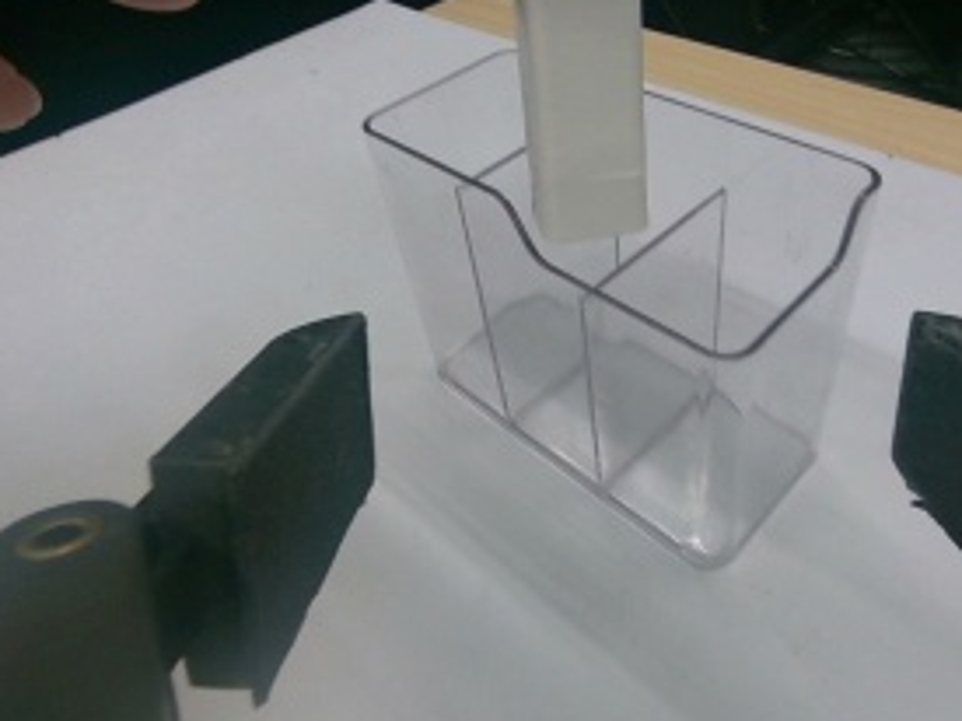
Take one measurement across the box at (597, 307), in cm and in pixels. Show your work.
Actual span ≈ 13.0 cm
Edges: (405, 254), (833, 373)
Span in the image = √((833 - 405)² + (373 - 254)²) = 444 px
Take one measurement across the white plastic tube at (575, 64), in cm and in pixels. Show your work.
Actual span ≈ 2.1 cm
Edges: (521, 70), (643, 58)
Span in the image = √((643 - 521)² + (70 - 58)²) = 123 px
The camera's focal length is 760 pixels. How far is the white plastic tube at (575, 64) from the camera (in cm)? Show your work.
Depth = focal length · actual span / span in the image = 760 · 2.1 / 123 = 13.0 cm
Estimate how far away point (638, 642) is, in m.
0.202
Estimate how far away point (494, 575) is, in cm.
22.0
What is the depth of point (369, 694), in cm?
19.8
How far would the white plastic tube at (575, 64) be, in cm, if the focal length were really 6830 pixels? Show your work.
Depth = focal length · actual span / span in the image = 6830 · 2.1 / 123 = 116.6 cm
